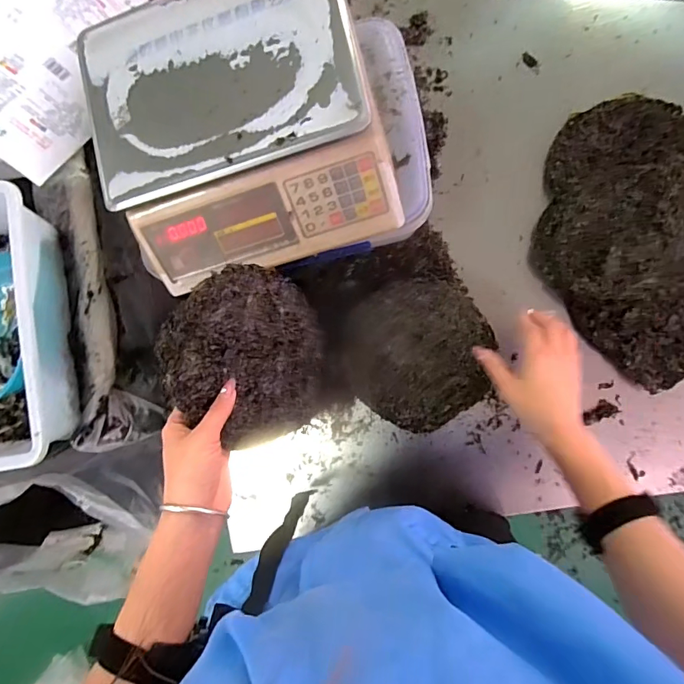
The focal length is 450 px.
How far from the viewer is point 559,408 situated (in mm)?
497

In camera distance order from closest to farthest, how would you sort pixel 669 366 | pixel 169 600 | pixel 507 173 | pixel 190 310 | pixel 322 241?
pixel 169 600 → pixel 190 310 → pixel 322 241 → pixel 669 366 → pixel 507 173

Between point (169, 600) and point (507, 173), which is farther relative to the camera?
point (507, 173)

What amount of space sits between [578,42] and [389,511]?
2.478 feet

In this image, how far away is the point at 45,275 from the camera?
23.30 inches

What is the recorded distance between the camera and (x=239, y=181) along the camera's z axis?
50.4cm

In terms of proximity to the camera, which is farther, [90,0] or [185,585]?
[90,0]

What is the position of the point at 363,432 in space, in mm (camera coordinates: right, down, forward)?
(34, 144, 735)

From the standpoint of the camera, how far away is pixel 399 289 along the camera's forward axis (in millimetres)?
619

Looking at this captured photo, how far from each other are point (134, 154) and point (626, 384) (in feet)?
2.383

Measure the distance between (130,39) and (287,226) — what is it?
276mm

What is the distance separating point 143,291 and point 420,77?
563mm

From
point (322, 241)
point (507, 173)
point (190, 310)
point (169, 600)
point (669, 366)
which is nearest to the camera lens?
point (169, 600)

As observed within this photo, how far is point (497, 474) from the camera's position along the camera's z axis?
0.699 meters

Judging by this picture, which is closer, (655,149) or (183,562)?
(183,562)

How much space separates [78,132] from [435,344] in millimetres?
552

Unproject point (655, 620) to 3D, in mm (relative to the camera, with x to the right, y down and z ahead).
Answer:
(257, 227, 385)

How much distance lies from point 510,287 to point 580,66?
1.195 feet

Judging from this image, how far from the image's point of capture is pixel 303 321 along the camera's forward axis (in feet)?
1.719

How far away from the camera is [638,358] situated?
64.8 centimetres

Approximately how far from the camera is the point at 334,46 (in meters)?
0.468

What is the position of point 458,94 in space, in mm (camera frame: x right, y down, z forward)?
(190, -405, 726)

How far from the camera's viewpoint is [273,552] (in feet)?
1.651
